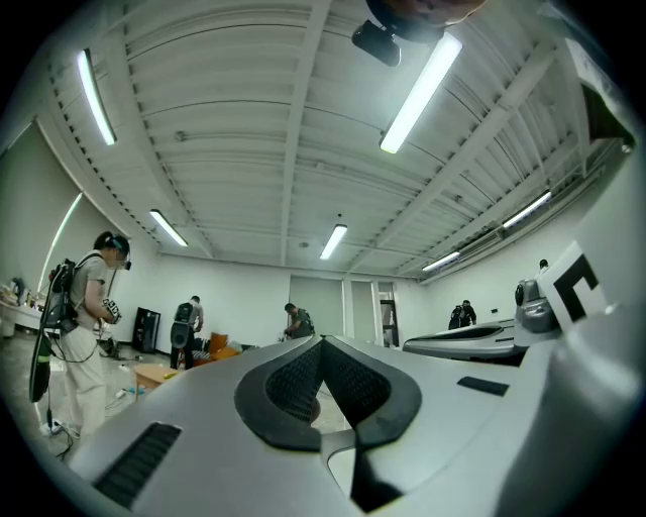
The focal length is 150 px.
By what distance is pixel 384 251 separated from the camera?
323.4cm

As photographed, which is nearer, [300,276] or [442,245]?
[442,245]

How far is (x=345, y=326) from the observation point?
399.8 cm

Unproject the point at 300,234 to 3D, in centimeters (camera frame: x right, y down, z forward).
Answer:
(-45.5, -46.8, 299.6)

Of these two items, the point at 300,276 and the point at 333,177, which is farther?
the point at 300,276

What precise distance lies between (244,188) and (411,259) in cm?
422.4

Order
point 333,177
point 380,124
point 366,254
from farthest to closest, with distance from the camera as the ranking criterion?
point 366,254 > point 333,177 > point 380,124

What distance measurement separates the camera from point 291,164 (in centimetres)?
143.4

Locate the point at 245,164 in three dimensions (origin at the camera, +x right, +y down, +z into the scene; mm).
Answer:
(-941, -1149, 1566)

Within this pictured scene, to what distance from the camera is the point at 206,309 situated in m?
3.112

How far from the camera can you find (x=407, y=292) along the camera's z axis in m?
4.793

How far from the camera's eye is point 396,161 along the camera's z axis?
5.067 feet

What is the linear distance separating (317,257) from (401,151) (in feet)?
9.695

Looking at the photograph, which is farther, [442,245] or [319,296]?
[319,296]

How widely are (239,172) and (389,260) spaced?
12.794ft

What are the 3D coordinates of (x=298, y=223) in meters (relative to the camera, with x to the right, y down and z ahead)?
(-0.446, -0.622, 2.677)

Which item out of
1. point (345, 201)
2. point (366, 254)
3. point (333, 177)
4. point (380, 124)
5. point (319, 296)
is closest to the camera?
point (380, 124)

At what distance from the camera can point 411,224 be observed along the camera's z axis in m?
2.601

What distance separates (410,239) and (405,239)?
5.16 inches

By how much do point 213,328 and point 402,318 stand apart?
17.527 feet

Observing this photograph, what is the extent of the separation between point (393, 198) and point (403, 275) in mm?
3451

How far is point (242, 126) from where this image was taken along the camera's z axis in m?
1.158

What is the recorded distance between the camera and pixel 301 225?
8.936 feet
